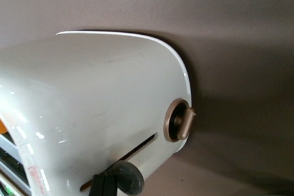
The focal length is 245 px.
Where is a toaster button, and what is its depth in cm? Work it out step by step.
Position in the image: (126, 178)
Edges: (113, 164), (141, 191)
Size in the image = √((141 - 113)² + (191 - 164)²) = 39 px
Real size ≈ 2.4 cm
Distance from the camera = focal length × real size / size in the image = 245 × 2.4 / 39 = 15.1 cm
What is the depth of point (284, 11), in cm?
17.1
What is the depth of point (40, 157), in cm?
14.5
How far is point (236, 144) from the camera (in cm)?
23.2
